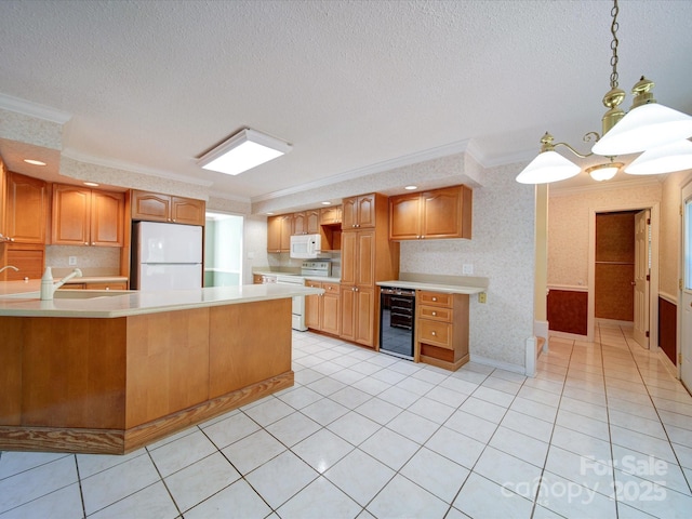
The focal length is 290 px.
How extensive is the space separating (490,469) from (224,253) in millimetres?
6782

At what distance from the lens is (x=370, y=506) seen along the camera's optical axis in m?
1.44

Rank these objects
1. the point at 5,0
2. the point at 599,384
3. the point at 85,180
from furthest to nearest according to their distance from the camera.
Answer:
the point at 85,180 > the point at 599,384 > the point at 5,0

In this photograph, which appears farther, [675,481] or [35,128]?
[35,128]

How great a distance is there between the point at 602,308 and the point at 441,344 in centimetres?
461

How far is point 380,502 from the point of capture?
4.84 feet

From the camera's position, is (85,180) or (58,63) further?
(85,180)

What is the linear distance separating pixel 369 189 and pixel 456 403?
264 centimetres

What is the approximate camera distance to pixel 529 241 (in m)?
3.16

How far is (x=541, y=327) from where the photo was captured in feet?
13.2

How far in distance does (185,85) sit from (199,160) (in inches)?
64.5

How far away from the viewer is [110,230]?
13.4 ft

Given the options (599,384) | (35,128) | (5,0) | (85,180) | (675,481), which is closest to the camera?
(5,0)

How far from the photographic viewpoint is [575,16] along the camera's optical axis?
143cm

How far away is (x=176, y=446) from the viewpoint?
6.17ft

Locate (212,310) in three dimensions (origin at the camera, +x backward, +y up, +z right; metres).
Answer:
(-2.25, -0.40, -1.05)

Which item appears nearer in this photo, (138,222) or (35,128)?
(35,128)

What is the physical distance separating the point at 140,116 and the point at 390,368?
3500 mm

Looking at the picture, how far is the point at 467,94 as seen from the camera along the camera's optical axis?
211cm

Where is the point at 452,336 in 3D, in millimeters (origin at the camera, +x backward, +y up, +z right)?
(-3217, -865, 1192)

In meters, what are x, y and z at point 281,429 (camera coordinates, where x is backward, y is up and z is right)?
(-2.08, -1.23, -0.46)

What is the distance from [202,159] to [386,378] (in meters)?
3.28

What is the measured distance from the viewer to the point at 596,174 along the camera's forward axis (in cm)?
239
